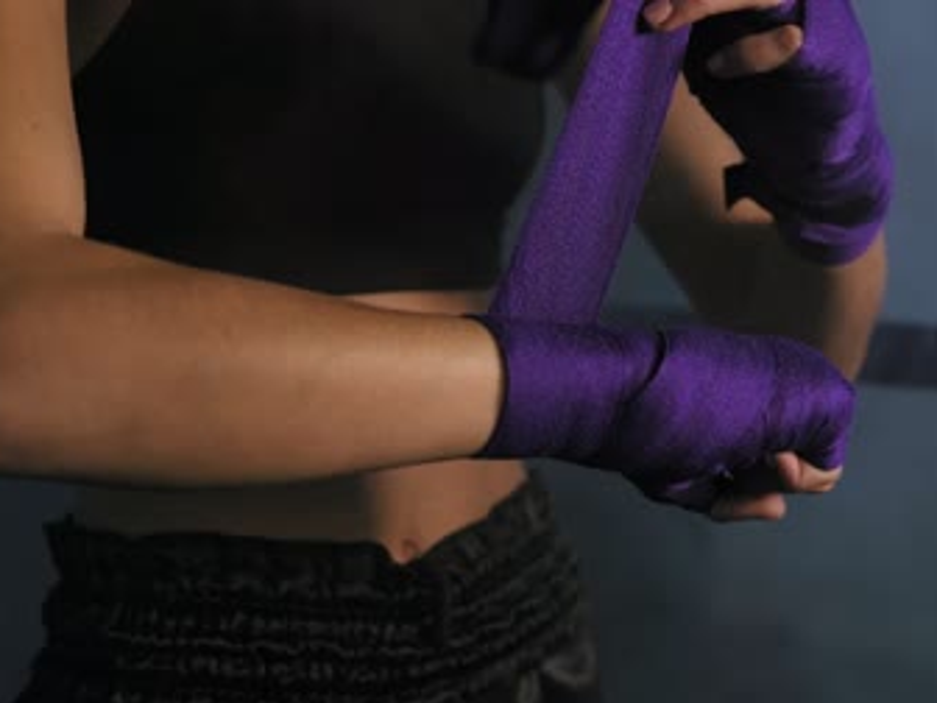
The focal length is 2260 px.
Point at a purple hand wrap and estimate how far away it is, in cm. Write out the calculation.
Position in the image: (665, 403)
Opposite edges: (506, 391), (849, 417)
Span in the image = √((849 − 506)² + (417 − 391)²) = 344 px
True span ≈ 15.5 cm
Distance from the camera = focal length × true span / span in the image = 2260 × 15.5 / 344 = 101.8 cm
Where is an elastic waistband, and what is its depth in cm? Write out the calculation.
Position in the image: (291, 562)
Opposite edges: (57, 567), (553, 528)
Span in the image = √((553 − 57)² + (567 − 528)²) = 498 px
True span ≈ 25.9 cm
Distance from the camera = focal length × true span / span in the image = 2260 × 25.9 / 498 = 117.5 cm
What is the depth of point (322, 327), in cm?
97.1
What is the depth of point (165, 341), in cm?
95.0
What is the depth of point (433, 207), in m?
1.242
